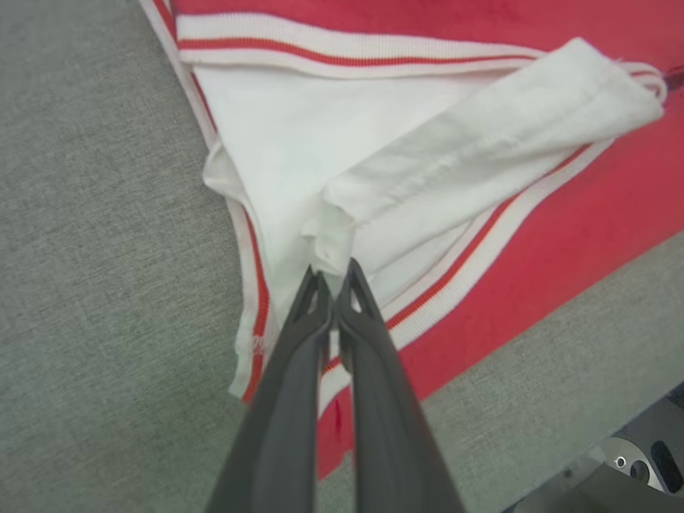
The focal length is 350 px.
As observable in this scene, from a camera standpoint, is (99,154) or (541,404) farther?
(541,404)

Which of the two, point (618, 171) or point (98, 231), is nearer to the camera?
point (98, 231)

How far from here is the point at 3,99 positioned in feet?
0.380

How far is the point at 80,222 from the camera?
0.117 meters

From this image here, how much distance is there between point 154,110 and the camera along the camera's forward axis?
124mm

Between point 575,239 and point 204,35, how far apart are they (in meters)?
0.164

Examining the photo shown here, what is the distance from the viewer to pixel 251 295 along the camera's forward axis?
122mm

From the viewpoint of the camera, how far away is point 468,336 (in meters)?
0.139

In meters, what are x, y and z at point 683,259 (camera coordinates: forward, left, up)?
(0.166, -0.161, -0.002)

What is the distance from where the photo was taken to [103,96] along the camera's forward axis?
121 mm

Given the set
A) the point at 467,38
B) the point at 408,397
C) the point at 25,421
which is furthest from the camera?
the point at 467,38

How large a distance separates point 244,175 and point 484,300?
0.102 metres

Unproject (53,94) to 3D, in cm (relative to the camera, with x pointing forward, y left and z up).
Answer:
(11.9, 10.8, 6.1)

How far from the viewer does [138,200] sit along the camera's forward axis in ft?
0.396

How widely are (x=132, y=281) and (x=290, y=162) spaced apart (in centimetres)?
7.1

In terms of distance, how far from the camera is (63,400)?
0.114 m

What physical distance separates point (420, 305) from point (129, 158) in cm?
12.1

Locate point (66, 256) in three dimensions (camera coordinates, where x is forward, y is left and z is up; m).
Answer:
(0.116, 0.098, 0.000)

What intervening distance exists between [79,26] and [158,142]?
59 millimetres

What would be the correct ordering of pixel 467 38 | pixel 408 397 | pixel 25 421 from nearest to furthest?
pixel 408 397 < pixel 25 421 < pixel 467 38

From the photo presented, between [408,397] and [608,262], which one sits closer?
[408,397]

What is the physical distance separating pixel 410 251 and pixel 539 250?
58 millimetres

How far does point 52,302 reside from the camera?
11.4cm
